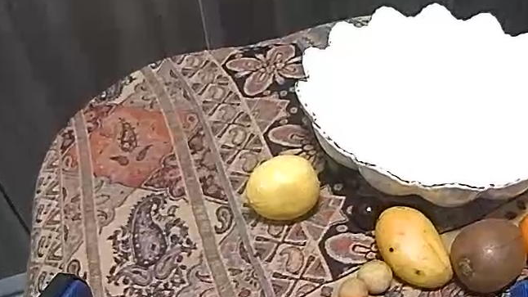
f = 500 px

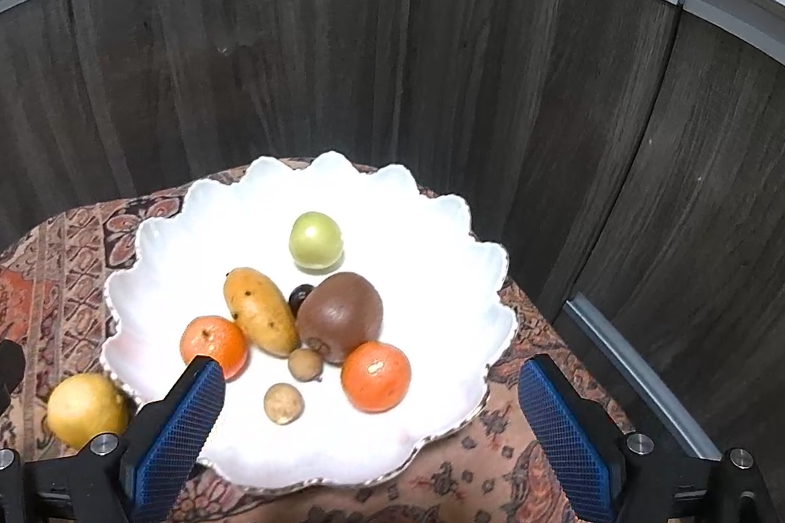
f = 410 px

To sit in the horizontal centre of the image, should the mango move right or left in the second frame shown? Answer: right
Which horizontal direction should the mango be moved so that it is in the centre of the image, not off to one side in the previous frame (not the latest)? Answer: left
